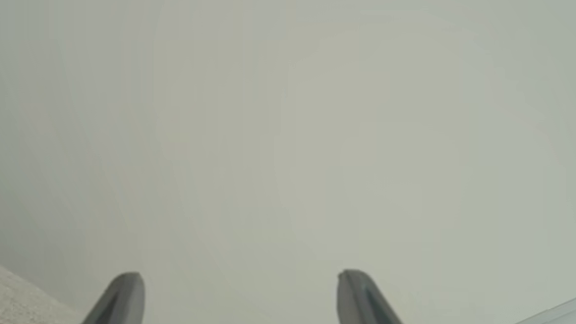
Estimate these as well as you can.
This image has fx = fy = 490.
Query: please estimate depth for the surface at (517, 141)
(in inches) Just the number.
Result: 19.0
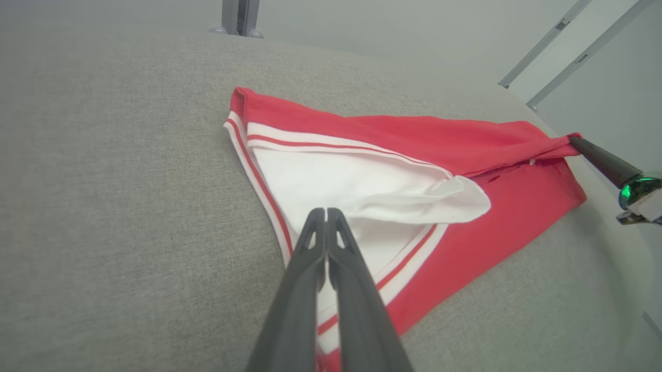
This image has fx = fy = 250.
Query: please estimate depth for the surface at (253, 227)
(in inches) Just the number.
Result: 6.1
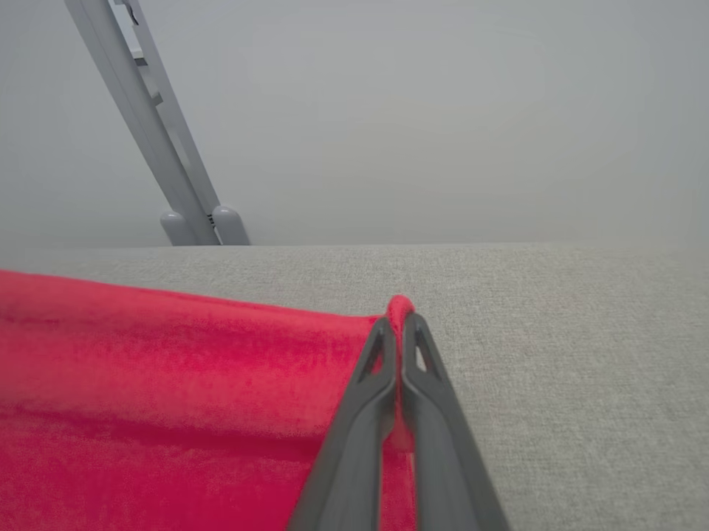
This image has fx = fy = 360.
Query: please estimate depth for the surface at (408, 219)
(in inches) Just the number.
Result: 19.6
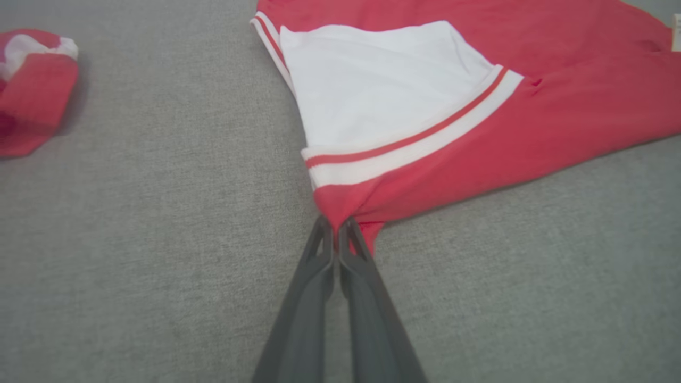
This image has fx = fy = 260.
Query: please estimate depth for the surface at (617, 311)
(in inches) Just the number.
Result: 4.9
